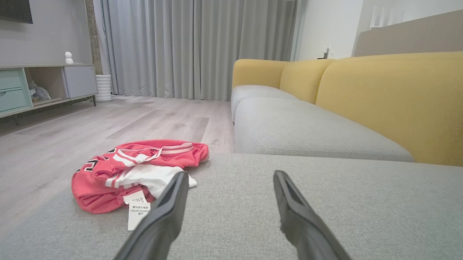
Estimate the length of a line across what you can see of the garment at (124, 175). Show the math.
Physical size ≈ 22.0 cm
Opposite edges: (72, 188), (208, 155)
Size in pixels = √((208 - 72)² + (188 - 155)²) = 140 px
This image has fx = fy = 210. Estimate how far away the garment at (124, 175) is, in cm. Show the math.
Depth = focal length × physical size / size in pixels = 210 × 22.0 / 140 = 33.0 cm
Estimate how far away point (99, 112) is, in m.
2.43
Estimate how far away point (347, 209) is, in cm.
29.6
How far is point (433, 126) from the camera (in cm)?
68.4
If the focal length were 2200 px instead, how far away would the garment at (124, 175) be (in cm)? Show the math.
Depth = focal length × physical size / size in pixels = 2200 × 22.0 / 140 = 345.7 cm
